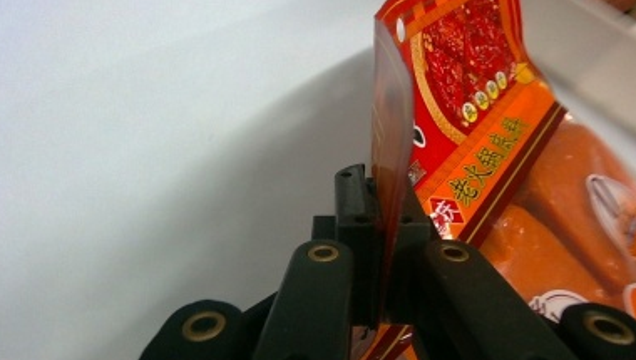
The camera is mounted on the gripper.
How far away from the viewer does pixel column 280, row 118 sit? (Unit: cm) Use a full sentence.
The distance between the lens and pixel column 280, row 118 is 18.9 centimetres.
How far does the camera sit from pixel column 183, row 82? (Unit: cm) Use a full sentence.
The z-distance from the camera to pixel column 183, row 82 is 19.0 centimetres.
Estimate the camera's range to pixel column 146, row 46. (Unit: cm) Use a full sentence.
The distance from the camera to pixel column 146, row 46 is 19.8 centimetres.
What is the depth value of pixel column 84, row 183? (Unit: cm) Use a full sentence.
In camera coordinates, pixel column 84, row 183 has a depth of 15.2 centimetres.
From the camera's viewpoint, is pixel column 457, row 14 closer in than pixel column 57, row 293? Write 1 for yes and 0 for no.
0
